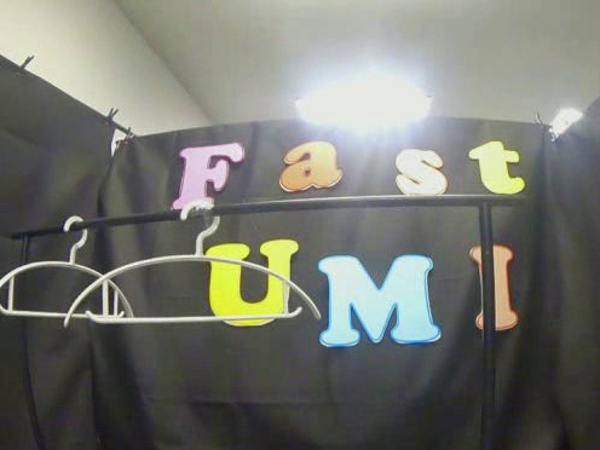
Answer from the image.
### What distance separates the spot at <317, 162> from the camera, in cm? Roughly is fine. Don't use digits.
One hundred thirty-six centimetres

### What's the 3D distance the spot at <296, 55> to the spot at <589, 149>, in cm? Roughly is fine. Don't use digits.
One hundred ninety-one centimetres

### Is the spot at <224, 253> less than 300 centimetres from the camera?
Yes

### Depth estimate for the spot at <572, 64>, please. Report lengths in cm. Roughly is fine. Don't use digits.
One hundred ninety-six centimetres

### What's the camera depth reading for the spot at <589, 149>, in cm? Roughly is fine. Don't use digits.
One hundred one centimetres

